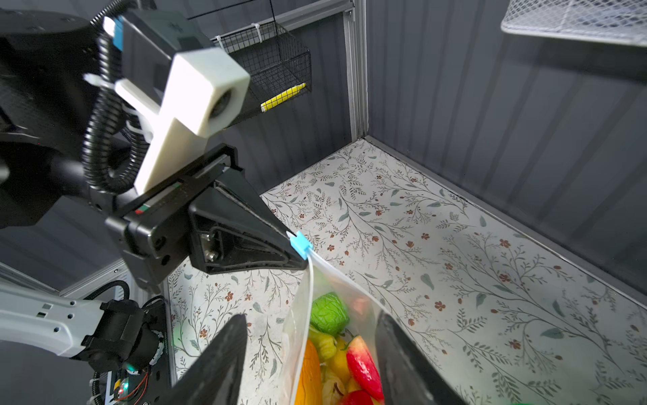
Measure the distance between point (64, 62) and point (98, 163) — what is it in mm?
60

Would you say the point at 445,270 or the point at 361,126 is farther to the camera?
the point at 361,126

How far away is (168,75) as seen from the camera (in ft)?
0.315

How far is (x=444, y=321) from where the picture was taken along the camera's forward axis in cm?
39.2

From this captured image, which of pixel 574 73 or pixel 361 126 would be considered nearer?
pixel 574 73

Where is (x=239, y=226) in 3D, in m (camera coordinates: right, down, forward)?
(-0.045, 0.017, 0.141)

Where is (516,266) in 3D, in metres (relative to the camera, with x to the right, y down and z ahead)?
(0.387, 0.122, 0.428)

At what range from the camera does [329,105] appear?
0.747m

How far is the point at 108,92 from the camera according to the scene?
11.5 cm

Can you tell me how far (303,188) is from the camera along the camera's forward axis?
693 mm

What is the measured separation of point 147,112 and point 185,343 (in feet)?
1.636

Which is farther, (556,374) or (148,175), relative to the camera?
(556,374)

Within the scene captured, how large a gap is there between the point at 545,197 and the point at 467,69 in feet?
0.921

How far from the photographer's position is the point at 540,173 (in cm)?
43.1

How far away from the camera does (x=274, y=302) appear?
476 mm

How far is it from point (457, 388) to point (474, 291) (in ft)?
0.508

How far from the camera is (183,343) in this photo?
1.498ft

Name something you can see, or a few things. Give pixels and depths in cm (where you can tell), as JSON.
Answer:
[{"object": "blue slider", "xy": [300, 244], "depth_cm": 14.6}, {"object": "food", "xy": [361, 361]}]
